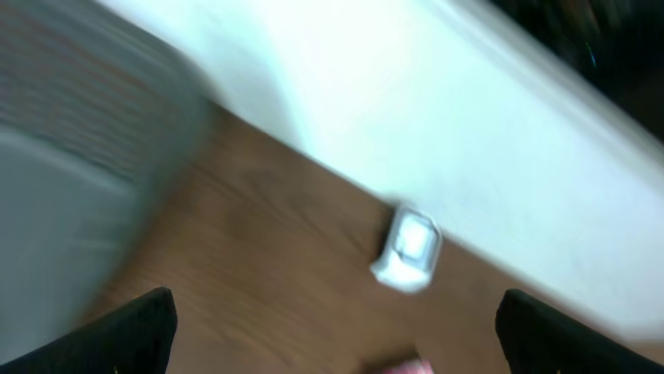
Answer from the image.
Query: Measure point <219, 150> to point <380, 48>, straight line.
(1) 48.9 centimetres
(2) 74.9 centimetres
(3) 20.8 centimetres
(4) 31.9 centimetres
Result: (4)
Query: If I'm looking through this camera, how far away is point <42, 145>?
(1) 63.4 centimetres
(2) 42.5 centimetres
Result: (2)
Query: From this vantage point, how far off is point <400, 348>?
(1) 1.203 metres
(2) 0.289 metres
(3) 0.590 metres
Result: (3)
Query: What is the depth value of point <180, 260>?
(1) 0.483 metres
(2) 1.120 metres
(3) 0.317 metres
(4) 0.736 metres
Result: (1)
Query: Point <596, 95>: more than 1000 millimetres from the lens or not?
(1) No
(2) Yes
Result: (1)
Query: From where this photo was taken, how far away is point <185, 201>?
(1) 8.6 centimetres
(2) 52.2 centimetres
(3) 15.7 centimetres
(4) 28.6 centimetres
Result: (2)
